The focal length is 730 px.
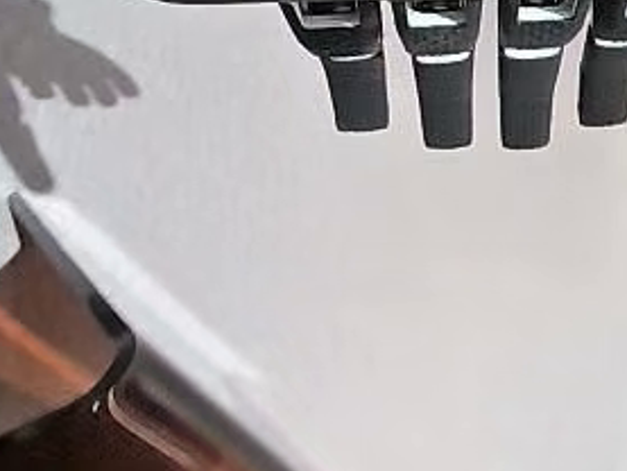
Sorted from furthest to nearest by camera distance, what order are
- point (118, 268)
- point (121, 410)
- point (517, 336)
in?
point (517, 336) > point (118, 268) > point (121, 410)

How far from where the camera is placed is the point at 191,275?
2.429 feet

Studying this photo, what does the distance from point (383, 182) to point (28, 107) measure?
372mm

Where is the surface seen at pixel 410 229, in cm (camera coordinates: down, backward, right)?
(-0.6, -88.3, 11.9)

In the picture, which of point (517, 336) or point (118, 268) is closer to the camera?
point (118, 268)

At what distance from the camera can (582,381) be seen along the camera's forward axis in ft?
3.80

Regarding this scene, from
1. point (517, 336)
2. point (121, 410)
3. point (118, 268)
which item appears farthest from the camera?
point (517, 336)

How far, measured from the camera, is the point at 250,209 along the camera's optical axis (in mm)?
761

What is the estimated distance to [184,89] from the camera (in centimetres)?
69.8

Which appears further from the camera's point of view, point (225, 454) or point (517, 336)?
point (517, 336)

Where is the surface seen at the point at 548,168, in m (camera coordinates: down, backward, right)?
(-0.097, -1.004, 0.340)

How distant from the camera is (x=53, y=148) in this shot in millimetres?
649

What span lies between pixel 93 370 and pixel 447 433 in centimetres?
72.6

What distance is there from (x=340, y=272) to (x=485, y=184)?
24.6 cm

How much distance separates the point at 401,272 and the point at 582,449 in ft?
1.89

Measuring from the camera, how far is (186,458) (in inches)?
14.79

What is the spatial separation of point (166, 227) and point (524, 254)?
1.730ft

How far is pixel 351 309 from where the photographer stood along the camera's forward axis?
86.0cm

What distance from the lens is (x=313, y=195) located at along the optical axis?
79.8cm

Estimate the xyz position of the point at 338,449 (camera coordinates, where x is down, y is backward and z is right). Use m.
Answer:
(0.255, -0.888, 0.032)

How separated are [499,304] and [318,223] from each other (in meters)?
0.34

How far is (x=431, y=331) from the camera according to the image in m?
0.94
